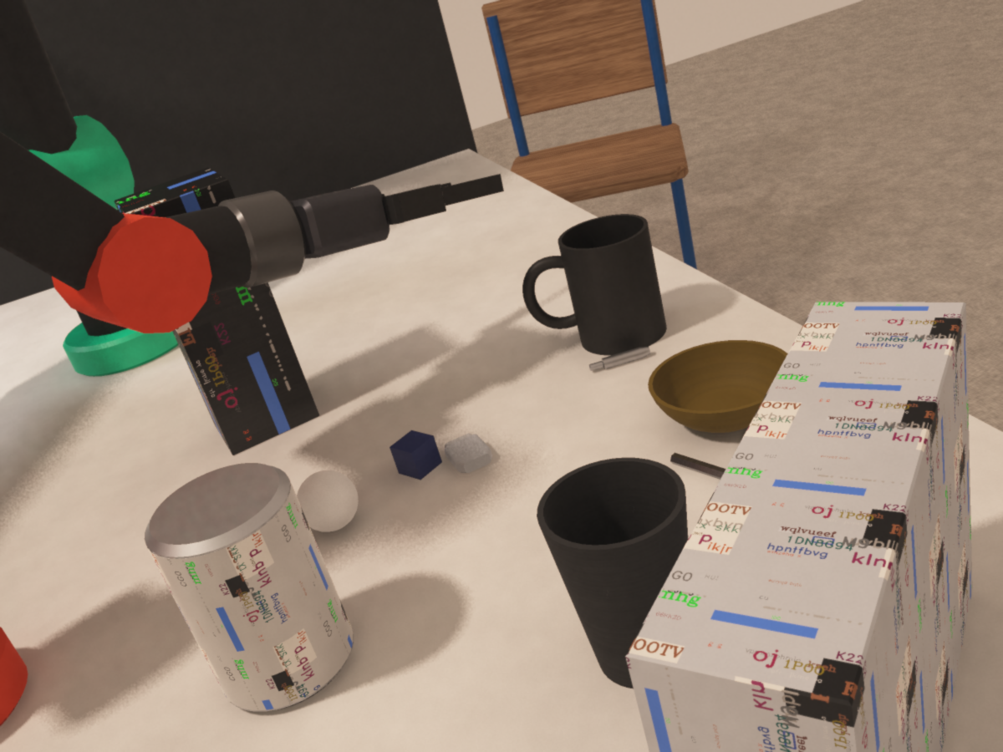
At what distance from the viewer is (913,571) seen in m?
0.293

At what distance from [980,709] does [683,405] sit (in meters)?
0.285

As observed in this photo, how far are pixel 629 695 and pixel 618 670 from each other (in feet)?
0.043

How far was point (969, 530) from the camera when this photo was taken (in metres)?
0.420

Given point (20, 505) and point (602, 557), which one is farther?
point (20, 505)

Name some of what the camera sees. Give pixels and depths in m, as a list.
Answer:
- cube [415, 454]: 0.641 m
- ball [328, 500]: 0.595 m

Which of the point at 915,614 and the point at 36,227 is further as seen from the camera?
the point at 36,227

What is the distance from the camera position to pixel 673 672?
249mm

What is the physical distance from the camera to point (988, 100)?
3.420 meters

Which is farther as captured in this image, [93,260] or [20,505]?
[20,505]

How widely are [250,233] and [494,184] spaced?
0.202m

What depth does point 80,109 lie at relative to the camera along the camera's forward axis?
4.139 ft

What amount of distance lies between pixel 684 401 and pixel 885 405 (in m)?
0.313

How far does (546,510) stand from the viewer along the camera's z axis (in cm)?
42.8

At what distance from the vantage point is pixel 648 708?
0.860 feet

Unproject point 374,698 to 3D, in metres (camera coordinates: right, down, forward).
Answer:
(-0.064, 0.163, 0.477)

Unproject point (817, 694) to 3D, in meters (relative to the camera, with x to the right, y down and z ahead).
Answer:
(0.076, 0.077, 0.228)

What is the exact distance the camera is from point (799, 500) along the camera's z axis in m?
0.293
